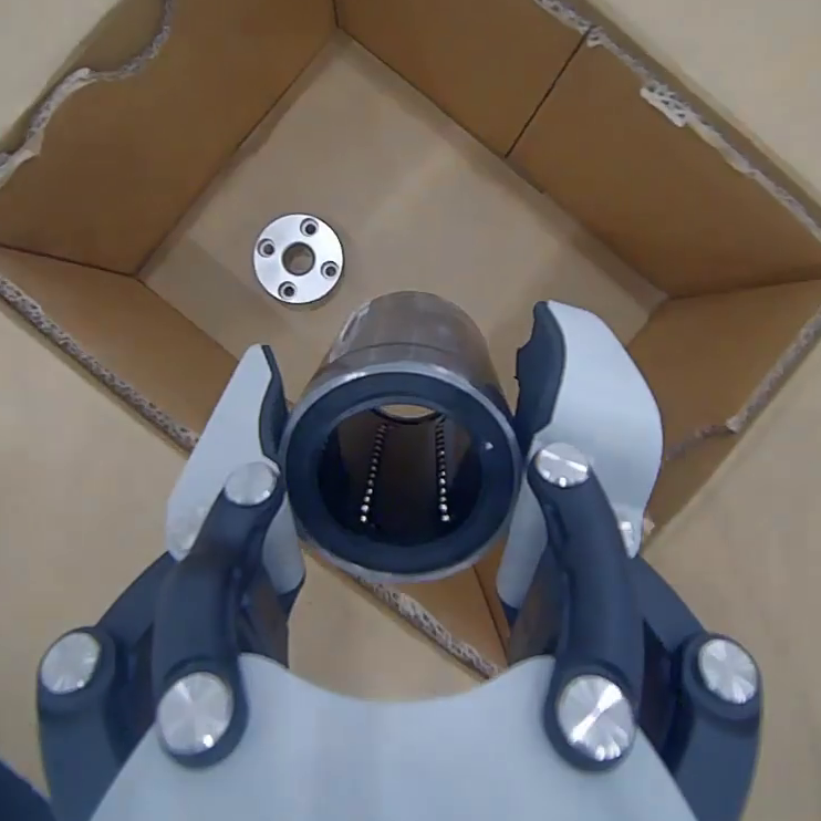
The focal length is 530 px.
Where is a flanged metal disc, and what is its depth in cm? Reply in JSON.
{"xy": [295, 251], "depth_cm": 34.2}
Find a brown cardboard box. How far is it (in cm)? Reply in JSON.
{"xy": [664, 61], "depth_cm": 19.8}
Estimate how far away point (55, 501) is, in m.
0.19
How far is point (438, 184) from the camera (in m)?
0.35
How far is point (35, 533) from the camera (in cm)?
18.8
